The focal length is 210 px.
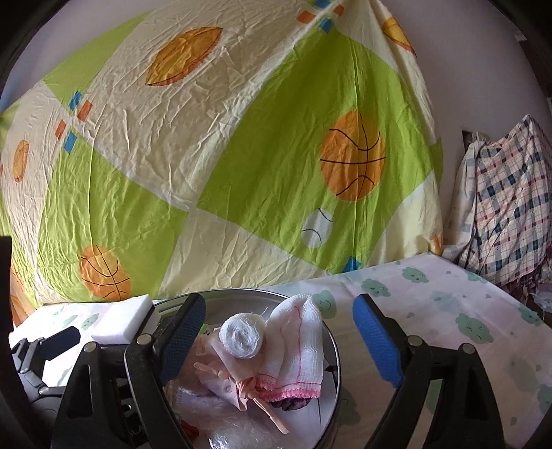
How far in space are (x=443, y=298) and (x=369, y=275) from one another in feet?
0.505

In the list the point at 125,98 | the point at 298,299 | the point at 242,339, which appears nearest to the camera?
the point at 242,339

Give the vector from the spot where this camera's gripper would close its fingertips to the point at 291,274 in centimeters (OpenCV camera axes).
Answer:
(2.3, 3.3, 26.8)

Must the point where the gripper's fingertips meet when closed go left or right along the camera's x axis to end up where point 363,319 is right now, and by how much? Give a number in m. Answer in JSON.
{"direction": "right", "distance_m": 0.042}

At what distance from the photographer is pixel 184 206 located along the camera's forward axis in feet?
1.066

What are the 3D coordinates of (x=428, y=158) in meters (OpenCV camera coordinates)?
(0.291, -0.154, 0.315)

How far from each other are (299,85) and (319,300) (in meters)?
0.363

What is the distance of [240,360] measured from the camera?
14.0cm

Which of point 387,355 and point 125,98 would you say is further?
point 125,98

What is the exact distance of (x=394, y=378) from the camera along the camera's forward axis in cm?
5.8

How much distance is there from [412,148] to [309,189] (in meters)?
0.223

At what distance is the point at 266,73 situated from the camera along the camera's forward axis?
0.273 meters

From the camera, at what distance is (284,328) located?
17.0 centimetres

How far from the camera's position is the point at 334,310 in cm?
29.4

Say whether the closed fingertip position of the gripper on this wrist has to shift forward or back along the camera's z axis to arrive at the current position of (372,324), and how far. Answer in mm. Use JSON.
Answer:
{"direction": "back", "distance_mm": 43}

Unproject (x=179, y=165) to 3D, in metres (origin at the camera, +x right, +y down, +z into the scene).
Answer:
(-0.159, -0.116, 0.300)

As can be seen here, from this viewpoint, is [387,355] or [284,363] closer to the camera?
[387,355]

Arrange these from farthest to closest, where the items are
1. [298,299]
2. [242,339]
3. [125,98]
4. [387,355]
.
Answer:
[125,98], [298,299], [242,339], [387,355]

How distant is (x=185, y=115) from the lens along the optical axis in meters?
0.277

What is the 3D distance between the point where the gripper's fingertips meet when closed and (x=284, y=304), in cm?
6.2

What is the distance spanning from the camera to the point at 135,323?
13.3cm

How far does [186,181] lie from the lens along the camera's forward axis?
310 millimetres

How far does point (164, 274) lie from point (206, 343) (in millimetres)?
264

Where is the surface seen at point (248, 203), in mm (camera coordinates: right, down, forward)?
(-51, -58, 357)

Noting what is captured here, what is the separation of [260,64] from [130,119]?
9.55 inches

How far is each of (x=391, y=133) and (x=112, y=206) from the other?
1.749 feet

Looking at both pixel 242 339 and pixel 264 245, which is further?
pixel 264 245
